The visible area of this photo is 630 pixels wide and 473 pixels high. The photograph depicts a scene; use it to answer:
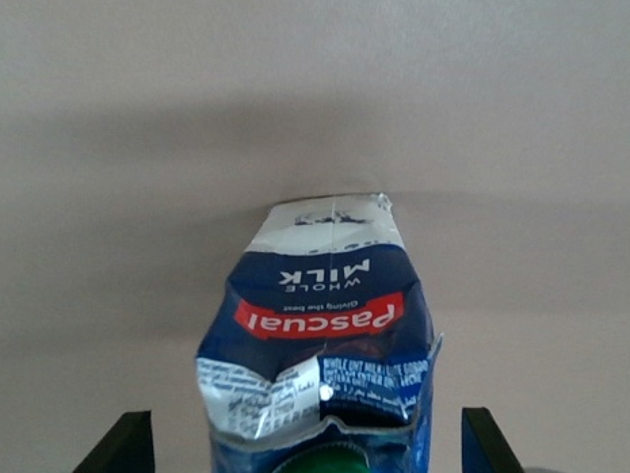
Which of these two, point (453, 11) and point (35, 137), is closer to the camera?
point (453, 11)

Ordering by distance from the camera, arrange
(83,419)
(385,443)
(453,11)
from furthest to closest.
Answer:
(83,419), (453,11), (385,443)

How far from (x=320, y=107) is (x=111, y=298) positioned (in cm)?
18.2

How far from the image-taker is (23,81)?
304 millimetres

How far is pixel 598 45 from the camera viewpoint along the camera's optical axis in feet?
0.94

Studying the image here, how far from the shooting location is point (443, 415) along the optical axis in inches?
14.42

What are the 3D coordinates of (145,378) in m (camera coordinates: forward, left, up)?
(0.363, 0.115, -0.097)

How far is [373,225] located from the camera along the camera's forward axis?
0.24 meters

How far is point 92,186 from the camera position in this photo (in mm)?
322

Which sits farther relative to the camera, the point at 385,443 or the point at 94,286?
the point at 94,286

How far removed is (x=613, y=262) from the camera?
32.7 cm

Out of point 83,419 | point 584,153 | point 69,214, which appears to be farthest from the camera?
point 83,419

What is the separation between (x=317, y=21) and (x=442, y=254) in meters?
0.16

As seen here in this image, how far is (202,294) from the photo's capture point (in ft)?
1.12

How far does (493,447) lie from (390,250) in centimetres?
9.8

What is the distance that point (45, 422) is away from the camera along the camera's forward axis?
14.84 inches

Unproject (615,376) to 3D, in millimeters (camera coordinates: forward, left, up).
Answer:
(353, -209, -97)

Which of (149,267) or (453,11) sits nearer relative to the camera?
(453,11)

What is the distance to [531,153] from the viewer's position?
1.008ft

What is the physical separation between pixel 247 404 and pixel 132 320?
0.24m

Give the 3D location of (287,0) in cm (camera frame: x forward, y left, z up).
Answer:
(28.6, 1.5, 13.0)

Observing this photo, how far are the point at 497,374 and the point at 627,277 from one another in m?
0.11

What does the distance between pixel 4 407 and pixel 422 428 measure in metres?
0.34
